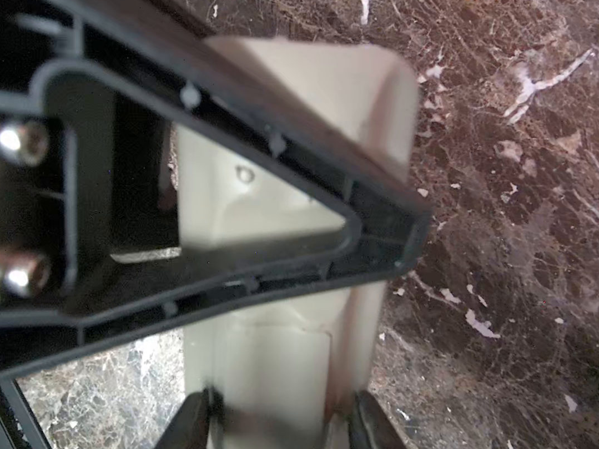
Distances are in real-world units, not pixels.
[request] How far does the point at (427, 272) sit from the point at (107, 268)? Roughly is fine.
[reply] 20 cm.
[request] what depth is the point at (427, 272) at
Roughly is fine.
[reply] 23 cm.
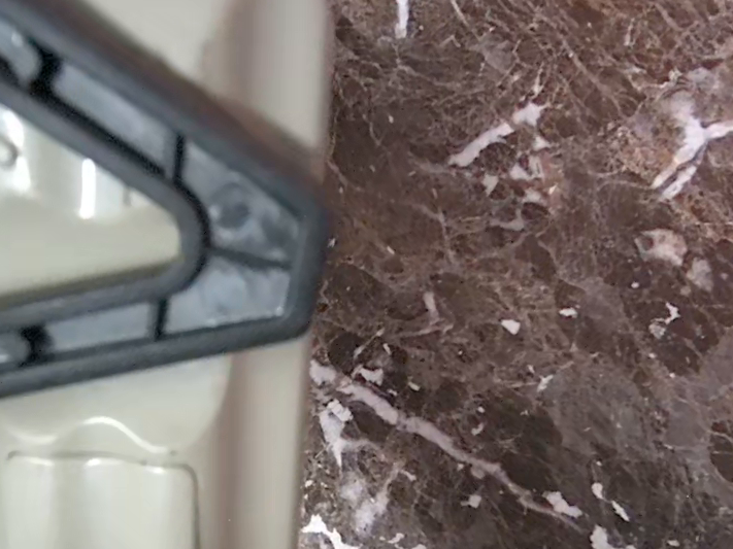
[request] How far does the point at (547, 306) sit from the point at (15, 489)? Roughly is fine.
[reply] 21 cm.
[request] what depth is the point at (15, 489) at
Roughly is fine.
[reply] 8 cm.
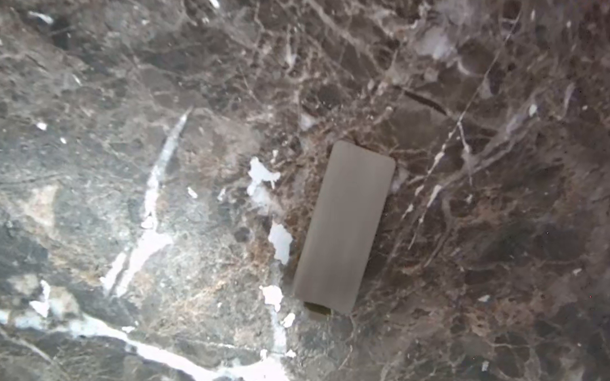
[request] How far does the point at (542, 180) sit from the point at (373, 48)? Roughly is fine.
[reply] 8 cm.
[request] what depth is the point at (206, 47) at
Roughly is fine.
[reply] 13 cm.
